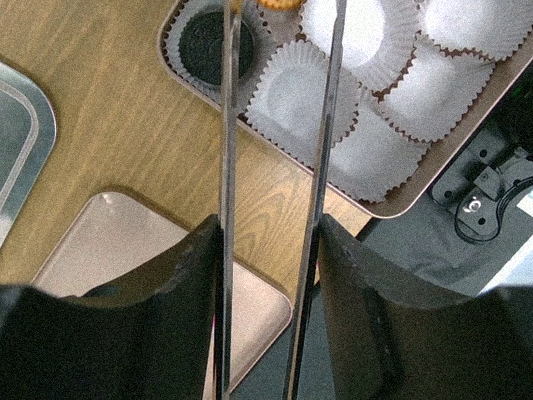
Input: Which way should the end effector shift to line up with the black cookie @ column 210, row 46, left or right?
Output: left
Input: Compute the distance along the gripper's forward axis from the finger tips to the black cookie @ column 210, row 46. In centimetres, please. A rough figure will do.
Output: approximately 13 centimetres
